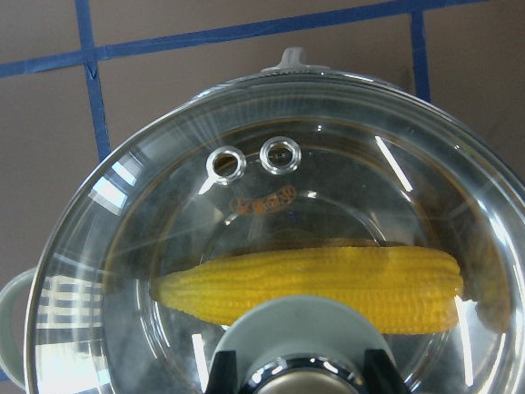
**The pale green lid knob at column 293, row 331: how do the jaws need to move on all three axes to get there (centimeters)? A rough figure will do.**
In gripper coordinates, the offset from the fingertips to the pale green lid knob at column 293, row 331 is 0 centimeters left, 2 centimeters up and 1 centimeter back.

